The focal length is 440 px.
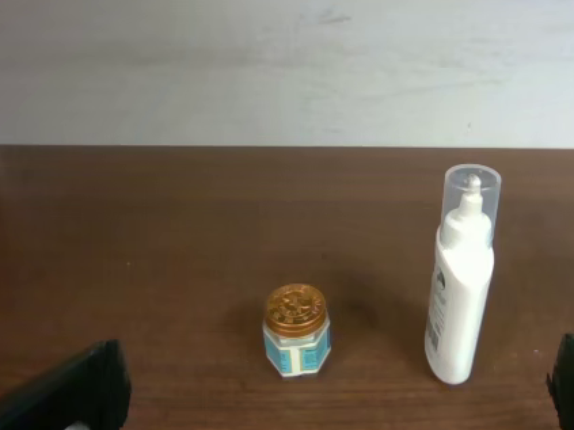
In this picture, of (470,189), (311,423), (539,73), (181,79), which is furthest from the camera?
(181,79)

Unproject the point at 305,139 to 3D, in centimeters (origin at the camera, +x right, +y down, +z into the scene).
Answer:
(2.9, -10.9, 63.3)

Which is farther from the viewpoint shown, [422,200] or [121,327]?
[422,200]

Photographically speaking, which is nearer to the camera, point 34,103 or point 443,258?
point 443,258

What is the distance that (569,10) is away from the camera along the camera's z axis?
485mm

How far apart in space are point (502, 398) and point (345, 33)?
0.451 metres

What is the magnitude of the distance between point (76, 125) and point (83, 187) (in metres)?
0.159

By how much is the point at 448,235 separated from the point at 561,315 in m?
0.162

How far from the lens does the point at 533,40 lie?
0.509 metres

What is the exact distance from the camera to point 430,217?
450 mm

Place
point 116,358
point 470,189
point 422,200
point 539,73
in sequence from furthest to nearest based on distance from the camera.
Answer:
point 539,73 > point 422,200 > point 470,189 > point 116,358

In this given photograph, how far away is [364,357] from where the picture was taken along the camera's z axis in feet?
0.999

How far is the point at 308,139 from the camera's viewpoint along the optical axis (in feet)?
2.074

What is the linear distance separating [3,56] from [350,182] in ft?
1.656

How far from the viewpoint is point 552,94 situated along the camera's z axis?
539 mm

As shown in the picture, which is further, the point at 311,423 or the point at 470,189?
the point at 311,423

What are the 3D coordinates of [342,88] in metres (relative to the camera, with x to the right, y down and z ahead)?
(0.076, -0.170, 0.585)

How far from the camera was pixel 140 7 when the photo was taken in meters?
0.576

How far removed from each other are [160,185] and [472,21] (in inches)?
17.10

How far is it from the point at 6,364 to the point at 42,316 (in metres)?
0.046

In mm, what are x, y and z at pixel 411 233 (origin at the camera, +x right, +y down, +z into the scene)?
(125, 19, 428)

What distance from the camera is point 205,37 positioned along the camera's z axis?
58.2cm

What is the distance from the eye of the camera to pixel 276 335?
0.274 metres
